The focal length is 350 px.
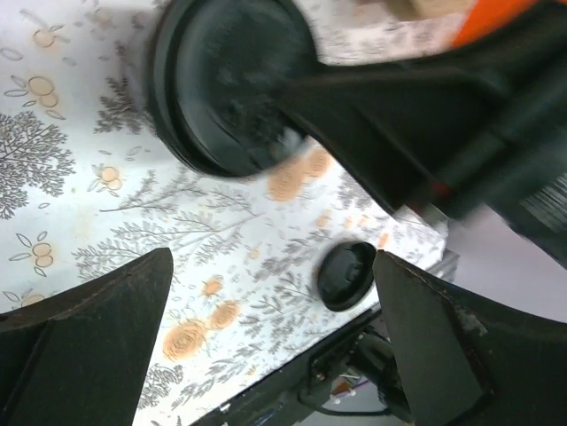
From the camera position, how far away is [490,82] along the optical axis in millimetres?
121

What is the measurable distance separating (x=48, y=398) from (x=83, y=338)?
0.014 m

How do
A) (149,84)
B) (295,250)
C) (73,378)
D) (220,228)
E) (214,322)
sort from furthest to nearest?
1. (295,250)
2. (214,322)
3. (220,228)
4. (149,84)
5. (73,378)

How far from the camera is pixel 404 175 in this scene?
6.10 inches

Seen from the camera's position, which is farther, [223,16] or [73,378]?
[223,16]

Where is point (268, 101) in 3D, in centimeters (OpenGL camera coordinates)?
(-0.4, 5.3, -16.0)

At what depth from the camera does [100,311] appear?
0.295 ft

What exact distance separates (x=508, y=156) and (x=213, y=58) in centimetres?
11.9

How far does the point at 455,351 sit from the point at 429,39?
16.00 inches

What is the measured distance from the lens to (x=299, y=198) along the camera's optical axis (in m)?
0.342

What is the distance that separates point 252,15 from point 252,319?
286mm

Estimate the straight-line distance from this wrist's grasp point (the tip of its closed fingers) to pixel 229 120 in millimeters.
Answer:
62

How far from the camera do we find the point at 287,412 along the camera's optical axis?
0.462m

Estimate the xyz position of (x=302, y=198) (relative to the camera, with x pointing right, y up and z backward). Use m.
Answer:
(0.026, 0.018, -0.344)

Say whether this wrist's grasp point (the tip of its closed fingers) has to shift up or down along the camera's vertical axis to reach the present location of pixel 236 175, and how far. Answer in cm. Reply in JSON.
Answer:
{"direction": "up", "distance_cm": 3.7}

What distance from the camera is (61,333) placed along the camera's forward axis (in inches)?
2.91

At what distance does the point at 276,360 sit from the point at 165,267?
0.309m

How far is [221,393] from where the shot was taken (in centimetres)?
36.4

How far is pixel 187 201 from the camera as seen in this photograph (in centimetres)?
26.5

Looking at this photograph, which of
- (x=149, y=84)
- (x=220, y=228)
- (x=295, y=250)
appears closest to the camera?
(x=149, y=84)

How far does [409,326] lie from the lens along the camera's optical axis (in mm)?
112

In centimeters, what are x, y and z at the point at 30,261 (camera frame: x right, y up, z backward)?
(-15.0, -2.7, -21.0)

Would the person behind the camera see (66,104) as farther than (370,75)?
Yes

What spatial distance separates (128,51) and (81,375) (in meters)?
0.189

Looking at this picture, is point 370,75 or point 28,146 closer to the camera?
point 370,75

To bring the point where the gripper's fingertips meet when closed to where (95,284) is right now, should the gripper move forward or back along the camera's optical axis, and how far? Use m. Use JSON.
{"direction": "back", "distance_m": 0.049}

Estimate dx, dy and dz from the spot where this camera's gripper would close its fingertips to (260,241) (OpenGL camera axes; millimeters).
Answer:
(-14, -6, -178)
